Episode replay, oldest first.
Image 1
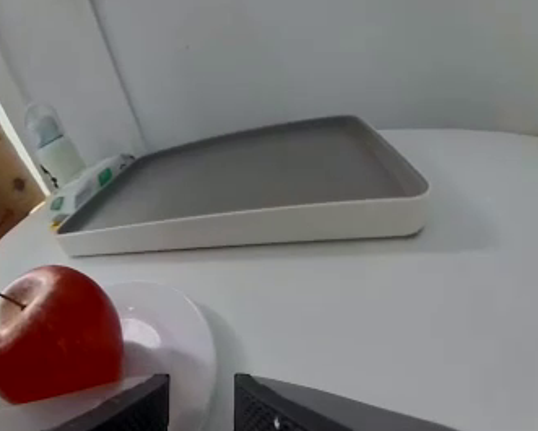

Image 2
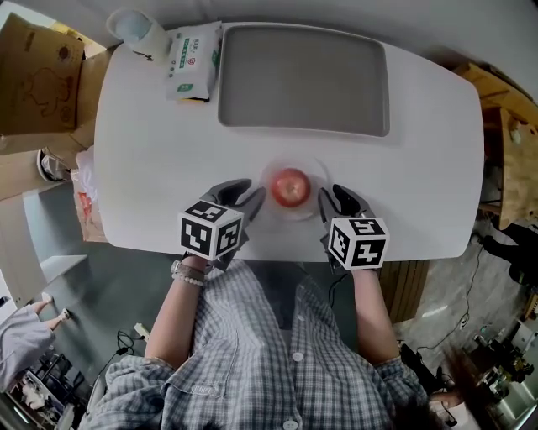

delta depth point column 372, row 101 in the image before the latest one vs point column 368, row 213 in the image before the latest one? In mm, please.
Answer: 355 millimetres
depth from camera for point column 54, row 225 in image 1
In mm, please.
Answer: 316 millimetres
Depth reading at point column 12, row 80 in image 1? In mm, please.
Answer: 393 millimetres
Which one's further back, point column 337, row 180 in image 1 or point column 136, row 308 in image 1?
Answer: point column 337, row 180 in image 1
